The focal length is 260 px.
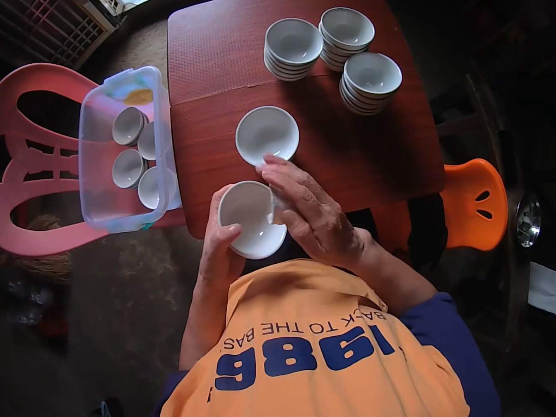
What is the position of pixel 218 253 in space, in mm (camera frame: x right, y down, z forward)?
(-71, 54, 295)

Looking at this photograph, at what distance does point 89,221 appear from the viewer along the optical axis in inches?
16.91

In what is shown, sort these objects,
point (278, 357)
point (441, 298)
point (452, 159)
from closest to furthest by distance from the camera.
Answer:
1. point (278, 357)
2. point (441, 298)
3. point (452, 159)

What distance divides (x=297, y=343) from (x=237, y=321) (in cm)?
9.8

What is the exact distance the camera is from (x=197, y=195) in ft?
1.567

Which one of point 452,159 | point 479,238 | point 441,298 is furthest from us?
point 452,159

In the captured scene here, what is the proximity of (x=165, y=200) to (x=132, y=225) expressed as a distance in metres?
0.096

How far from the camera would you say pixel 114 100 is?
19.32 inches

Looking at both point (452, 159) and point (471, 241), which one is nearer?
point (471, 241)

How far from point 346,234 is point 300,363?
0.149 meters

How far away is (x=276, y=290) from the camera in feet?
1.234

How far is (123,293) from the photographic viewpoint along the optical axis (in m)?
0.995

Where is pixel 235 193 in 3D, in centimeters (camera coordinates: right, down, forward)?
(-5.7, -2.0, 34.5)

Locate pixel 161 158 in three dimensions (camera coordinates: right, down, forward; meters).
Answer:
(-0.213, -0.090, 0.425)

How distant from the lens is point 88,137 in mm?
481

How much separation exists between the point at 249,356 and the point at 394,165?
424 mm

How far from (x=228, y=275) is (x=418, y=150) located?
1.441 feet

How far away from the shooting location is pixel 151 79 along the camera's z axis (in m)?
0.421

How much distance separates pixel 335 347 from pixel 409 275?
0.514ft

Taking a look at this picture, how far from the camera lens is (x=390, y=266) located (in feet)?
1.041

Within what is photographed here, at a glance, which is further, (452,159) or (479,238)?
(452,159)

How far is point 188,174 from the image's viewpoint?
47.9 centimetres

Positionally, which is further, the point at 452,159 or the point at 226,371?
the point at 452,159
